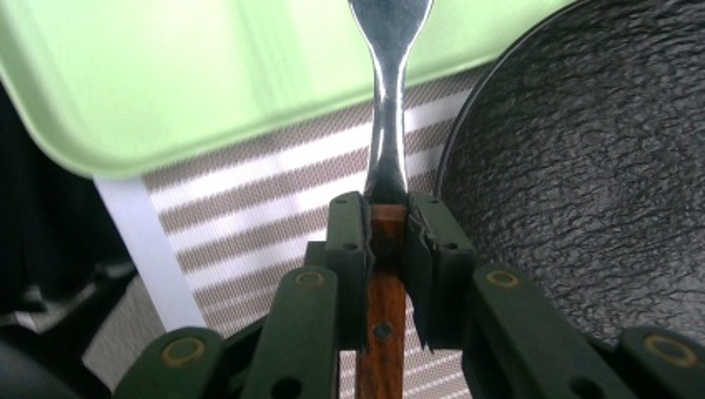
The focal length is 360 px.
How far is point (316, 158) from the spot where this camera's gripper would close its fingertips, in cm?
8.3

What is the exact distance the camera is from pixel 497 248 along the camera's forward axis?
19.0cm

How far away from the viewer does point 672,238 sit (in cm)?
20.0

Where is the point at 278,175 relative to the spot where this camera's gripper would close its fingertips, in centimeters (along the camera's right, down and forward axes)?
(-4.6, -1.9, 7.3)

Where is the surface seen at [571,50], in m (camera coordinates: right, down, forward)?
(0.102, -0.069, 0.168)

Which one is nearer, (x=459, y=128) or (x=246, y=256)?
(x=459, y=128)

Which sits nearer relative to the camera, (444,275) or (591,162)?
(444,275)

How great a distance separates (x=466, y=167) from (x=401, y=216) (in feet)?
0.304

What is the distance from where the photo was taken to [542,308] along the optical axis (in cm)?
6.0

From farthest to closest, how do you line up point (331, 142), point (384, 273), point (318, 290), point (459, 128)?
point (331, 142), point (459, 128), point (384, 273), point (318, 290)

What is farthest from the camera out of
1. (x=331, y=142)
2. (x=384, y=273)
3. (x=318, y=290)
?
(x=331, y=142)

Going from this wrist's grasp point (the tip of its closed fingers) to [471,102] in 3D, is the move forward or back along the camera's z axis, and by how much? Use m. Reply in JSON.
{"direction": "forward", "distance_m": 0.050}

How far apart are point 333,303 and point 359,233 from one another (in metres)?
0.020

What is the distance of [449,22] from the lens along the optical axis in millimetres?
176

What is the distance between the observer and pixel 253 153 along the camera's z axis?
0.182m

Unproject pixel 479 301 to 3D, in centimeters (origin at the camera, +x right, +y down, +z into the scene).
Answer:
(2.3, 1.9, 6.5)

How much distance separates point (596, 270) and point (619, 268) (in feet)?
0.043

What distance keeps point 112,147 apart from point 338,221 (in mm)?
146

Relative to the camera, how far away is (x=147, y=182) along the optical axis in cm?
17.8

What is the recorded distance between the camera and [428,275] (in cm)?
7.6

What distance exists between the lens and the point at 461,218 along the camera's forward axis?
0.180 m

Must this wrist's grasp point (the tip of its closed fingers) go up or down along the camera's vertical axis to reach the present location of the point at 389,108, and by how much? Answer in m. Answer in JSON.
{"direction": "up", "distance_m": 0.031}

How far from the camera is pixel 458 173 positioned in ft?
0.566

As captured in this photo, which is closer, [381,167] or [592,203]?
[381,167]

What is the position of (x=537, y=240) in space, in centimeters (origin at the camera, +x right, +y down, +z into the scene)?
(10.1, 2.2, 19.5)

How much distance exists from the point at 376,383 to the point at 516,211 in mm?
131

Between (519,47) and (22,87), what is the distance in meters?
0.222
